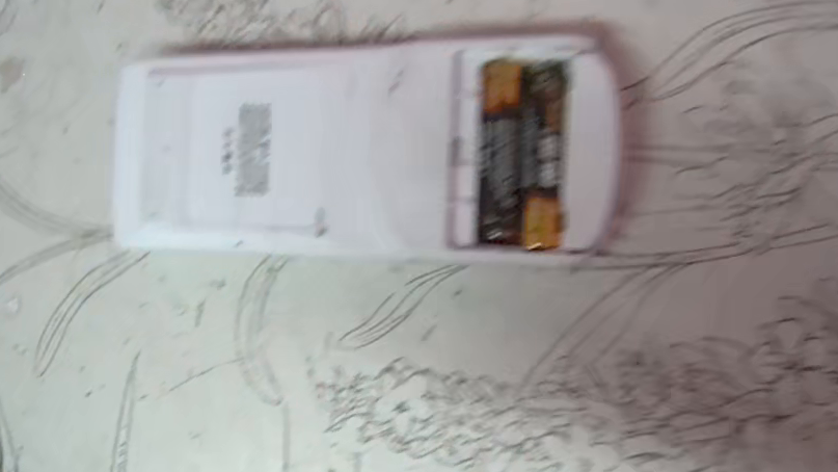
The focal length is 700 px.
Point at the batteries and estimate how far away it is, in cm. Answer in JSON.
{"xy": [519, 153], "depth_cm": 18.1}
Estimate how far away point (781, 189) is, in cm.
17.8
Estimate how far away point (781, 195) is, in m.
0.178
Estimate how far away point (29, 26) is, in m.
0.242
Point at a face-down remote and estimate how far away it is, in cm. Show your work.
Position in the image: (260, 153)
Edge pixels: (115, 149), (621, 149)
Size in pixels = 621 - 115 = 506 px
True size ≈ 14.4 cm
Distance = focal length × true size / size in pixels = 700 × 14.4 / 506 = 19.9 cm
